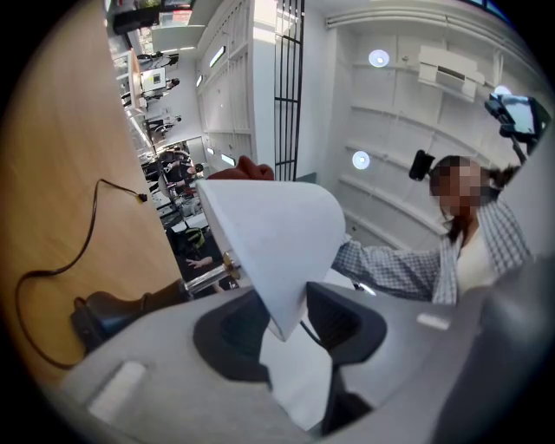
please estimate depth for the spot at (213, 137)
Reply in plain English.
It's roughly 393.9 centimetres from the lens.

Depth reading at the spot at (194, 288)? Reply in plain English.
Close to 12.9 centimetres.

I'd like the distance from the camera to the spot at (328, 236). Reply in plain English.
About 14.0 centimetres.

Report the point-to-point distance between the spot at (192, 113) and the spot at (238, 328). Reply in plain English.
Just about 686.0 centimetres.

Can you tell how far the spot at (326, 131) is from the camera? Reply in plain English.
349.4 centimetres.

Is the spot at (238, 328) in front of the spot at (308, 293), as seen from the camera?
Yes

